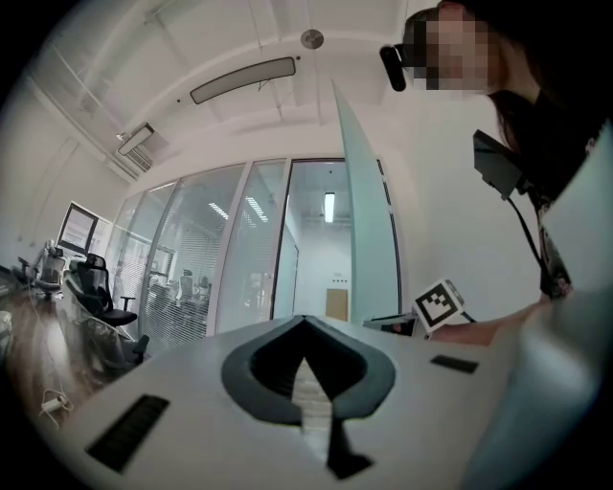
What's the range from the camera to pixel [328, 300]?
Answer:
4.39 m
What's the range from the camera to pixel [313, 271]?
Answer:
4.69 m
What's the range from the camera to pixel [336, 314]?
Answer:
4.23 m
